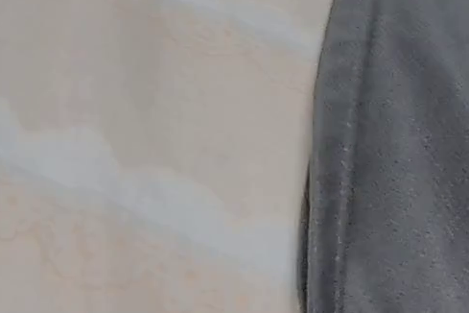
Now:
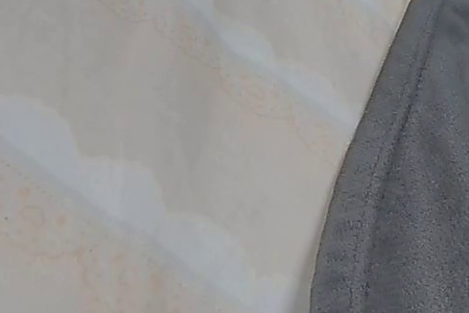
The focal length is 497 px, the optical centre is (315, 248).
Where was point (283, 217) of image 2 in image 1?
[255, 153]
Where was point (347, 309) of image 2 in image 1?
[342, 237]
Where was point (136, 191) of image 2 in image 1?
[88, 155]
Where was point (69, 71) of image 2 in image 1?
[3, 52]
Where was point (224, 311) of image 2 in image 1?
[203, 263]
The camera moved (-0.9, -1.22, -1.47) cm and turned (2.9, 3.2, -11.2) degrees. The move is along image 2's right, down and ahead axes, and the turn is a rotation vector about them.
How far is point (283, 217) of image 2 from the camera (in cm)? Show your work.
Match in image 1: (255, 153)
Lens distortion: small
With the camera's turn undone = (255, 153) rotated by (-2.9, -3.2, 11.2) degrees = (245, 166)
Shift in y = 166 - 217 = -51 px
Pixels from centre = 166 - 248 = -82 px
Depth = (focal length * move down - pixels from centre * move ahead) / shift = (497 * (-1.22) - (-82) * (-1.47)) / (-51) = (-606.34 - 120.54) / (-51) = -726.88 / (-51) = 14.3 cm
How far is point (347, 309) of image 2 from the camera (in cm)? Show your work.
Match in image 1: (342, 237)
Lens distortion: small
With the camera's turn undone = (342, 237) rotated by (-2.9, -3.2, 11.2) degrees = (314, 265)
Shift in y = 265 - 309 = -44 px
Pixels from centre = 265 - 248 = 17 px
Depth = (focal length * move down - pixels from centre * move ahead) / shift = (497 * (-1.22) - 17 * (-1.47)) / (-44) = (-606.34 - (-24.99)) / (-44) = -581.35 / (-44) = 13.2 cm
